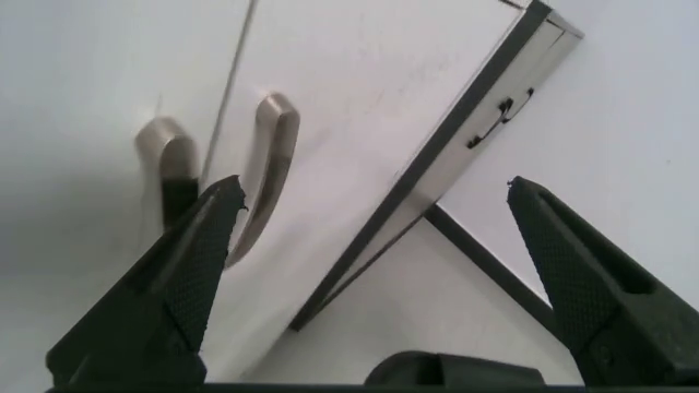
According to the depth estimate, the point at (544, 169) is 117.7 cm from the camera.
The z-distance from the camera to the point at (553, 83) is 107.7 cm.
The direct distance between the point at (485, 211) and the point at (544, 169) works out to 25.2 cm.
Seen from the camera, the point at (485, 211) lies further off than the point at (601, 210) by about 20.0 cm.
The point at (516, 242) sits 131.0 cm from the camera.
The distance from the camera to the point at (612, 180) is 108.7 cm.
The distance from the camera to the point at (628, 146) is 103.7 cm.
